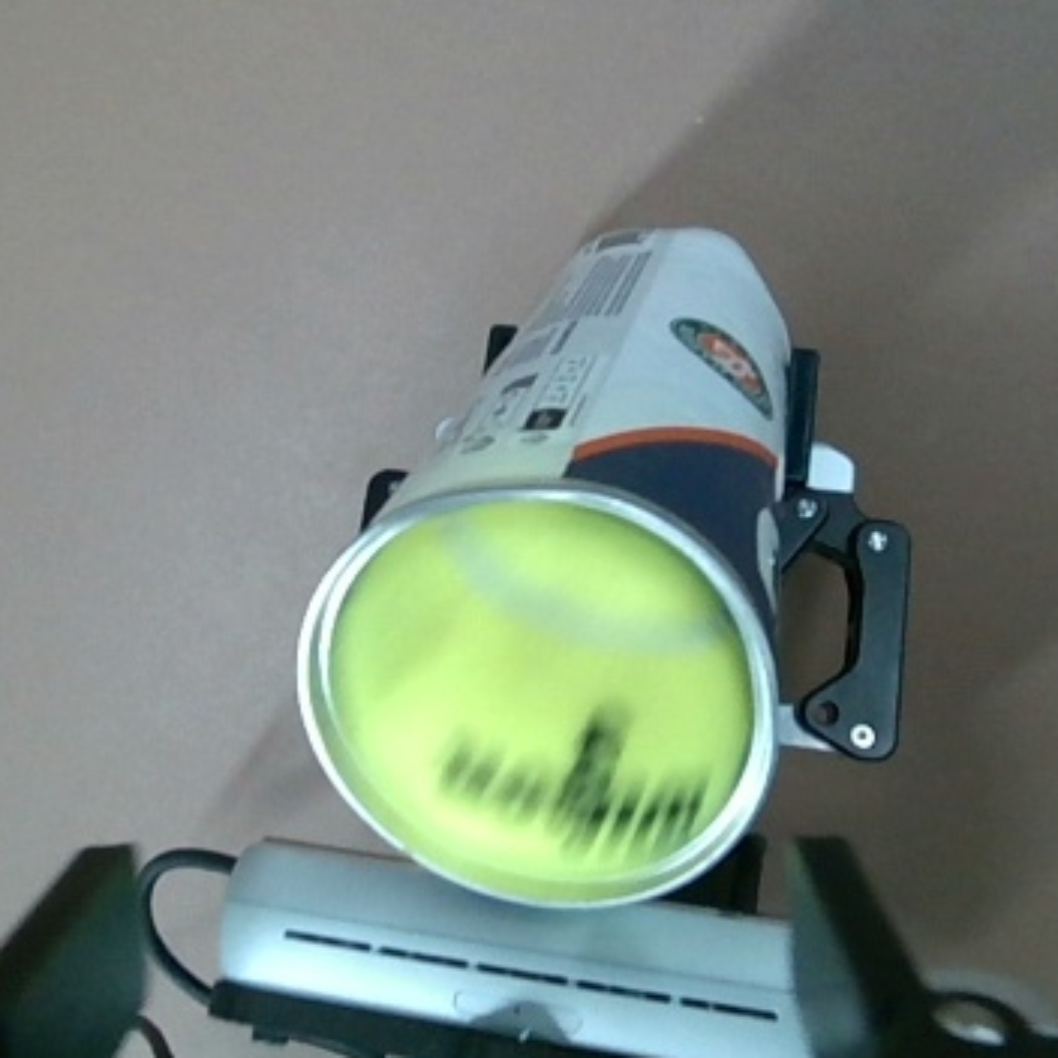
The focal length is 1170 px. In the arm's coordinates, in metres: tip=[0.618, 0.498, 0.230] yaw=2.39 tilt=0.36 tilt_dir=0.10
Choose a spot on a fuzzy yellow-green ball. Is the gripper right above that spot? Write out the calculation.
Fuzzy yellow-green ball: at (539, 692)
Spot straight below the gripper: (519, 742)
Offset right in the image ≈ 0.003 m
Offset up in the image ≈ 0.008 m
Image right, in the arm's axes = (cos(yaw), sin(yaw)) = (cos(2.39), sin(2.39)) = (-0.731, 0.683)
Image up, in the arm's axes = (-sin(yaw), cos(yaw)) = (-0.683, -0.731)
Move = offset right × image right + offset up × image up = 0.003 × (-0.731, 0.683) + 0.008 × (-0.683, -0.731) = (-0.008, -0.004) m
New position = tip + move = (0.618, 0.498) + (-0.008, -0.004) = (0.610, 0.494) m
Length of the move = √((-0.008)² + (-0.004)²) = 0.009 m
Lined up (within 0.02 m)? 0.009 < 0.02, so yes
